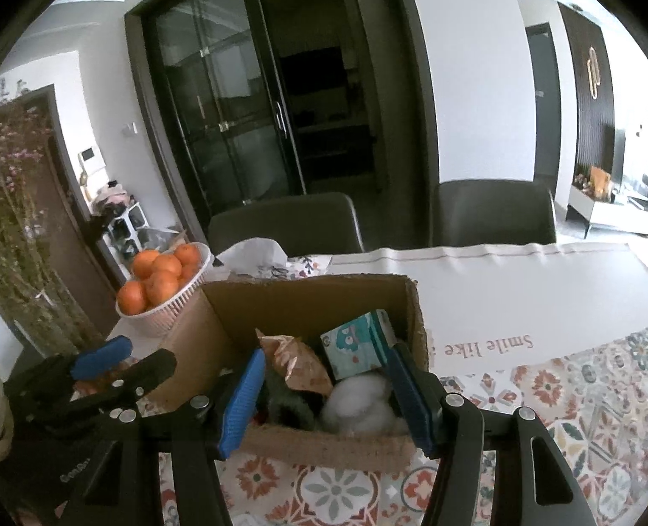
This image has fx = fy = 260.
Not the pixel distance, the real one: how far is the crinkly orange-brown packet at x=304, y=363 from the teal tissue pack at x=355, y=344 (centimetres)? Use a full sentence.
Measured point to point, the crinkly orange-brown packet at x=304, y=363 and the teal tissue pack at x=355, y=344 are 5.1 cm apart.
Not the pixel distance, the real one: how far is the spot at x=354, y=377 from the spot at x=217, y=207 (centimetres)? Use a full sentence.
Measured point to point, the spot at x=354, y=377 and the spot at x=217, y=207 are 159.5 cm apart.
Not the pixel distance, the real one: how far is the spot at x=339, y=308 from the spot at x=243, y=228 (centimetres)? Use a full sentence.
Measured point to point, the spot at x=339, y=308 and the spot at x=243, y=228 are 41.4 cm apart.
Not the pixel distance, the real one: how far is the spot at x=524, y=192 from the spot at x=160, y=228 (centimetres)? Use a full sentence.
Measured point to point, the spot at x=524, y=192 and the spot at x=160, y=228 are 190.3 cm apart.
At what distance from the camera does the teal tissue pack at x=355, y=344 appear (centimetres)? Use a full sentence.
The camera sees the teal tissue pack at x=355, y=344 at a depth of 23.5 cm.
Give me the depth of the crinkly orange-brown packet at x=304, y=363. Use centimetres. Use a full sentence.
From where the picture was taken, the crinkly orange-brown packet at x=304, y=363 is about 23.0 cm away.
depth of the spot at x=339, y=308
Use centimetres. Use a full sentence.
The z-distance from the camera to the spot at x=339, y=308 is 25.8 cm.
